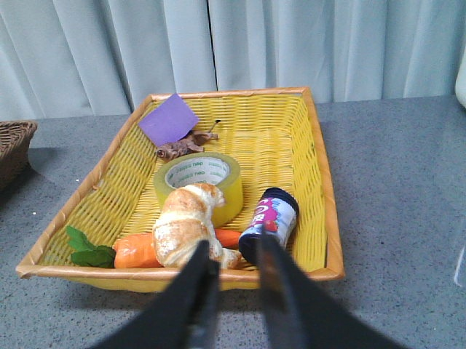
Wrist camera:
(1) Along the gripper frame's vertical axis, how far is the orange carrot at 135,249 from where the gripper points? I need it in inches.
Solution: 5.1 in down
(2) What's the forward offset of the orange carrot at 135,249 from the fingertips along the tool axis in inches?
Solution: around 8.1 in
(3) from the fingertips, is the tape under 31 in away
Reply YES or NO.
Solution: YES
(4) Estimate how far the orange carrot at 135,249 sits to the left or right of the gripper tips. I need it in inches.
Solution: 3.9 in left
